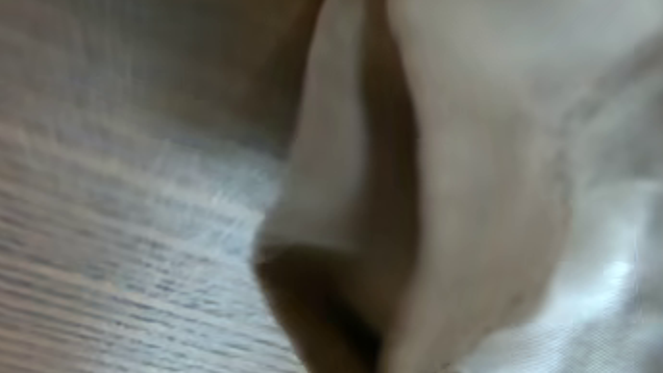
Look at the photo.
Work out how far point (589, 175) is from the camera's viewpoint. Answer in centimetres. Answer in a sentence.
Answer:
The estimated depth of point (589, 175) from the camera is 7.1 centimetres.
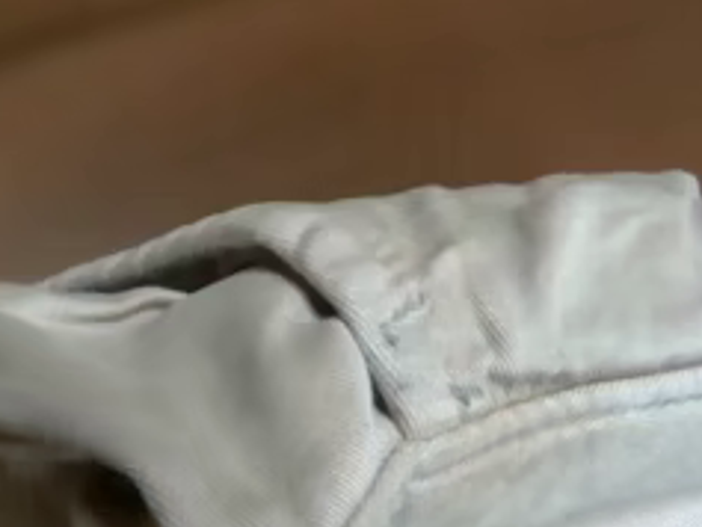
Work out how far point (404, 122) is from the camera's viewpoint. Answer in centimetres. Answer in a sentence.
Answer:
The estimated depth of point (404, 122) from the camera is 74.9 centimetres.
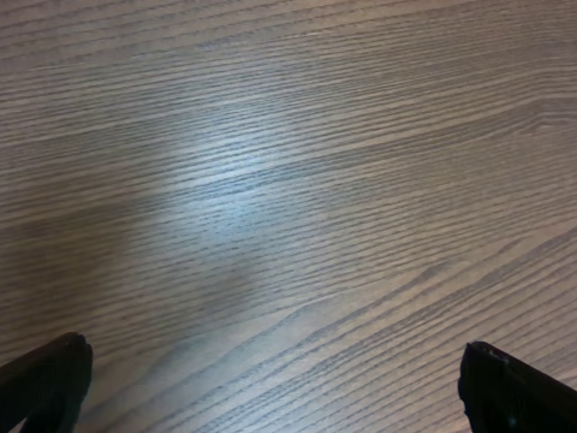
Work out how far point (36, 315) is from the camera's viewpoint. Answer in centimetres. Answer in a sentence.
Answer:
The estimated depth of point (36, 315) from the camera is 21.2 centimetres.
